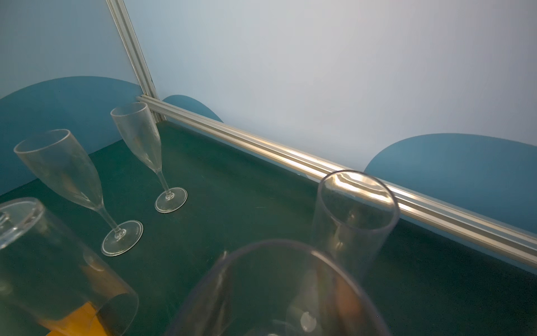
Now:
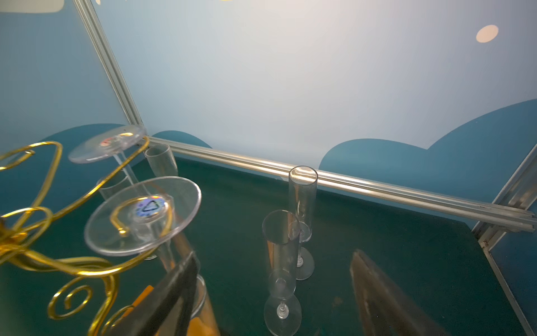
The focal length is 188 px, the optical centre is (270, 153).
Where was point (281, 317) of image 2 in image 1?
out of view
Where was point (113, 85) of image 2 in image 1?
[121, 33]
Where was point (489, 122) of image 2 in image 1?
out of view
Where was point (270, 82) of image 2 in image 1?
[307, 26]
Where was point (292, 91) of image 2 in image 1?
[342, 41]
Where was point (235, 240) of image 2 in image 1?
[225, 255]
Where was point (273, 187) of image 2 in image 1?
[293, 186]
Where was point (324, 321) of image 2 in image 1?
out of view
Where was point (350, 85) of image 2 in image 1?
[462, 29]
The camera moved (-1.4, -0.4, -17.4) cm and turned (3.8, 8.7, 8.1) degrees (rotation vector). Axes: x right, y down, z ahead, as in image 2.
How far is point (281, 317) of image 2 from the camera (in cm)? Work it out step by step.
Same point in image 1: out of view, so can't triangulate
Estimated depth ≈ 34.7 cm
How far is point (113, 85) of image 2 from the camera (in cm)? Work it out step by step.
Same point in image 1: (121, 33)
Lens distortion: small, but non-square pixels can throw off triangulation
Estimated depth ≈ 72.4 cm
